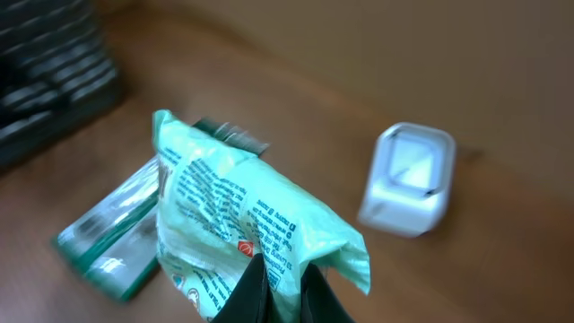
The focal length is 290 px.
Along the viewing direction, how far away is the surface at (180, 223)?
11.8 centimetres
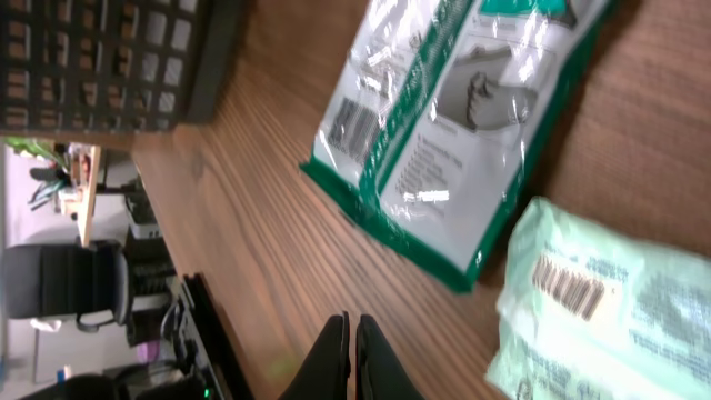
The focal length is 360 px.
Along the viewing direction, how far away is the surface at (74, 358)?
267.8 centimetres
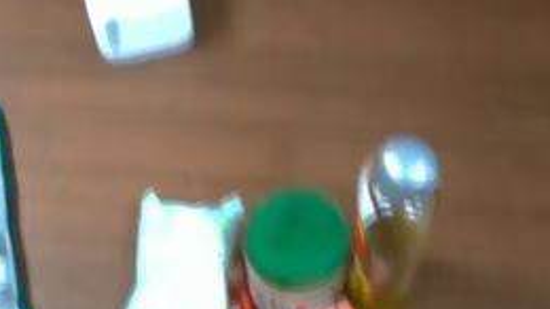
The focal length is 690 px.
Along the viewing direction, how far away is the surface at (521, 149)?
57.3 centimetres
